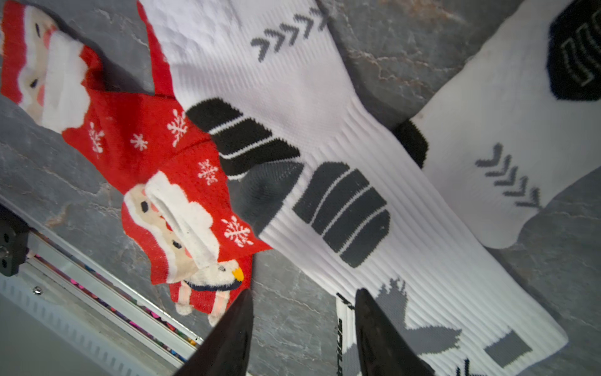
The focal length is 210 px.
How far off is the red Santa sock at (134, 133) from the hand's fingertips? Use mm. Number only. 159
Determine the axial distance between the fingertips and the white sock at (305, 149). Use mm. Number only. 47
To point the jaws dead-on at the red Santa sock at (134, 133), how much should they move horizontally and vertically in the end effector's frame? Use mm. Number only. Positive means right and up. [-123, 49]
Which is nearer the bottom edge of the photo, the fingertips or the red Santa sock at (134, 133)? the fingertips
